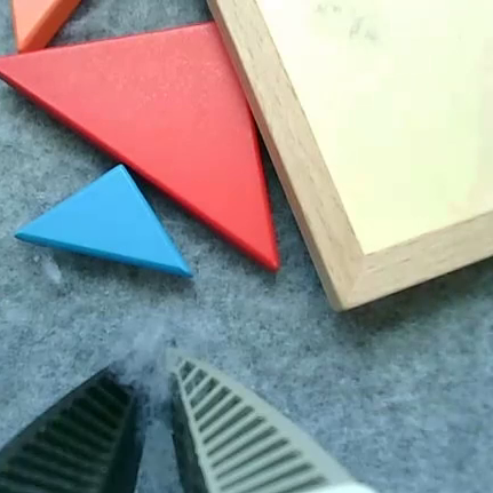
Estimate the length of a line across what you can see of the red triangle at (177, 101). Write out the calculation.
Physical span ~ 4.1 cm
Edge pixels: (130, 167), (221, 40)
Span in the image = sqrt((221 - 130)**2 + (167 - 40)**2) = 156 px
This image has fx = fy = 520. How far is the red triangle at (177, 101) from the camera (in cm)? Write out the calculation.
Depth = focal length * physical span / span in the image = 520 * 4.1 / 156 = 13.7 cm
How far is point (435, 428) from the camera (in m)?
0.127
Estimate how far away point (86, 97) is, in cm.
13.6
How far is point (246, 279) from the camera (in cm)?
13.6
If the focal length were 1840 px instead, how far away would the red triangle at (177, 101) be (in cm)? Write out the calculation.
Depth = focal length * physical span / span in the image = 1840 * 4.1 / 156 = 48.4 cm
